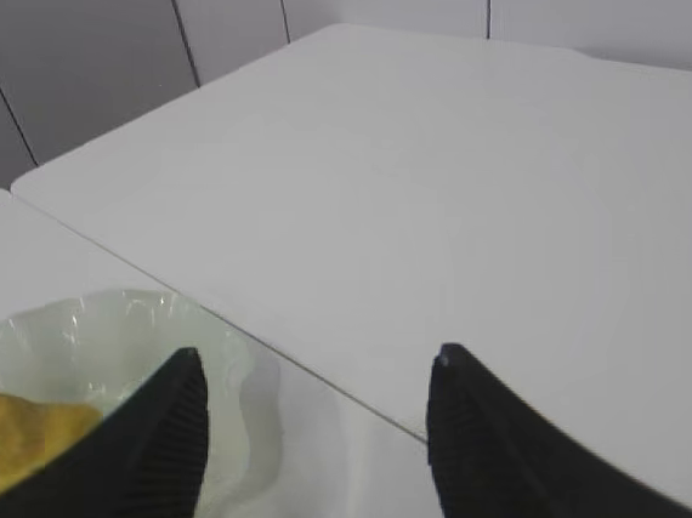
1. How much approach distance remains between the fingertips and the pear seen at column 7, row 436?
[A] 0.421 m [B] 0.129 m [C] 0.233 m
[B] 0.129 m
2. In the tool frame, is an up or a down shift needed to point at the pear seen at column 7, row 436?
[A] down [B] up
[A] down
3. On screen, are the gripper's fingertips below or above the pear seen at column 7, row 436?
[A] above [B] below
[A] above
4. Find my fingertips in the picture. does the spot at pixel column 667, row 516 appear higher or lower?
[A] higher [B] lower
[B] lower
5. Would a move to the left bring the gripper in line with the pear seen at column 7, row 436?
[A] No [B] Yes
[B] Yes
